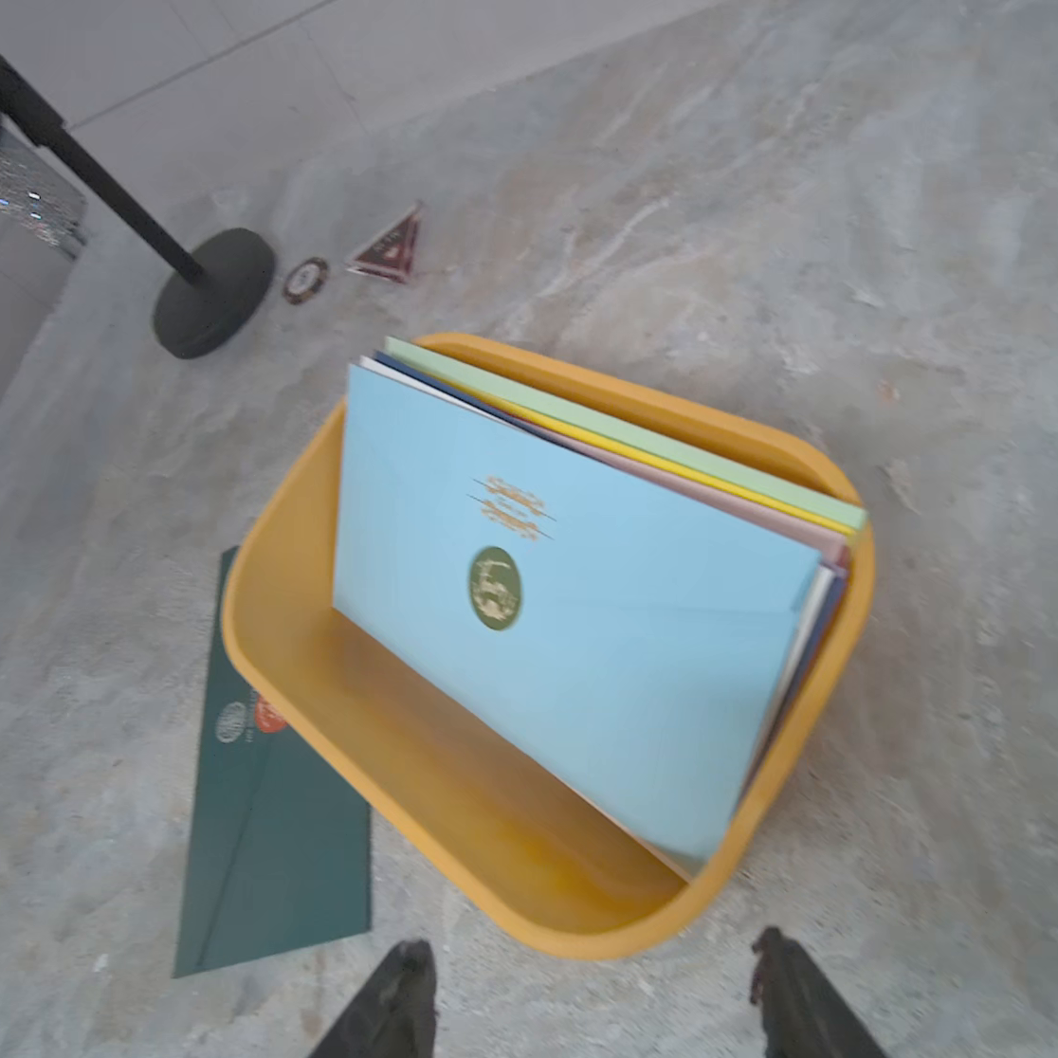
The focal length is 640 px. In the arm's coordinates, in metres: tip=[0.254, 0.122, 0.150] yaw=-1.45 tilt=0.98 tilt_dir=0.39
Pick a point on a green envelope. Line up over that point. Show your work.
Green envelope: at (279, 839)
Where the gripper would land: (750, 959)
Offset right in the picture ≈ -0.216 m
Offset up in the picture ≈ 0.043 m
Picture right, in the arm's axes = (cos(yaw), sin(yaw)) = (cos(-1.45), sin(-1.45)) = (0.121, -0.993)
Picture up, in the arm's axes = (-sin(yaw), cos(yaw)) = (0.993, 0.121)
Move = offset right × picture right + offset up × picture up = -0.216 × (0.121, -0.993) + 0.043 × (0.993, 0.121) = (0.017, 0.220) m
Goal = tip + move = (0.254, 0.122) + (0.017, 0.220) = (0.271, 0.342) m
Distance to move = √(0.017² + 0.220²) = 0.221 m
Already lined up (within 0.02 m)? 0.221 ≥ 0.02, so no
